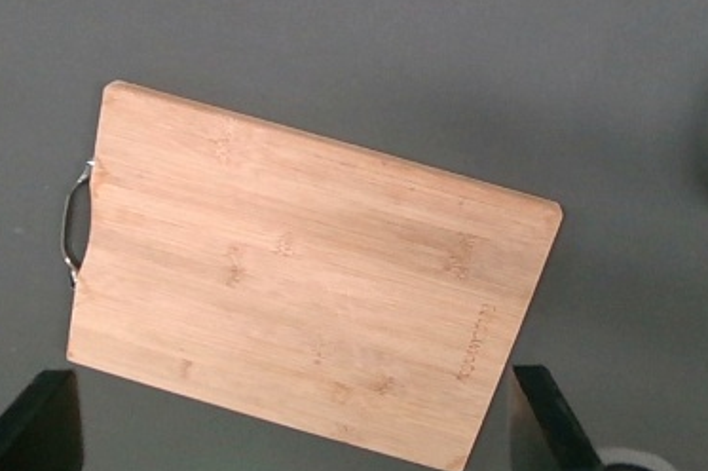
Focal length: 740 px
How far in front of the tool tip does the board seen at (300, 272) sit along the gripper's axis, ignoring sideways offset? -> 0.371 m
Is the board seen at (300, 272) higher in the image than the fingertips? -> yes
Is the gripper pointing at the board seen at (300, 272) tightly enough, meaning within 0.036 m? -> no
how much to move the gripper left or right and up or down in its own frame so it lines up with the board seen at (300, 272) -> 0.022 m to the left; 0.070 m down
